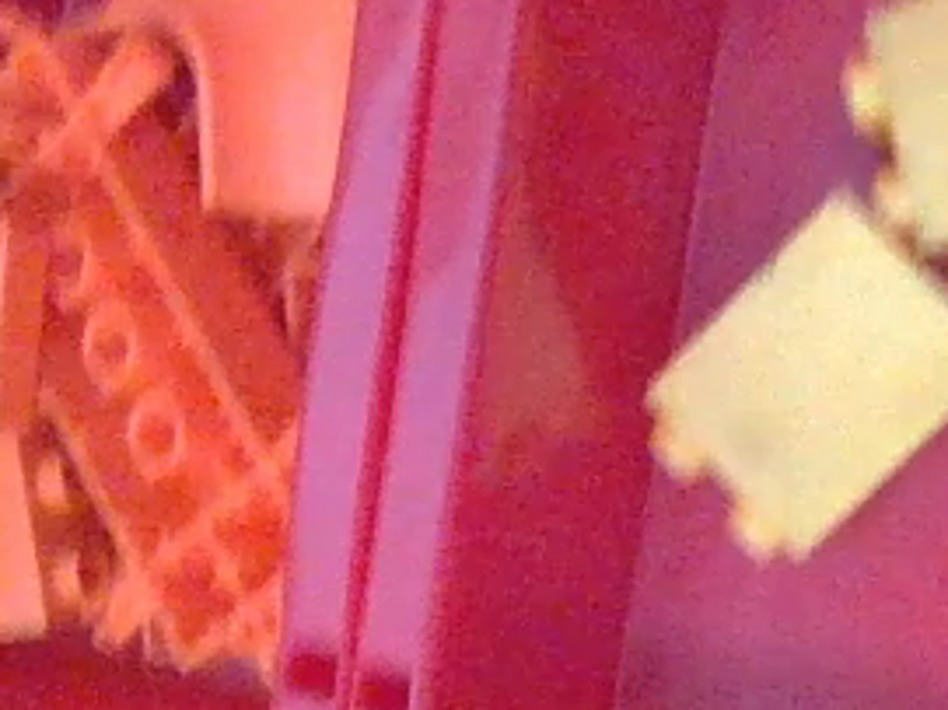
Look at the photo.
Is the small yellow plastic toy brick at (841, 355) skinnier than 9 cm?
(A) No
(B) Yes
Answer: (B) Yes
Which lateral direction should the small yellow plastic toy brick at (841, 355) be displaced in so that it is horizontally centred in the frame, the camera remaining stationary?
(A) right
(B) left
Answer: (B) left
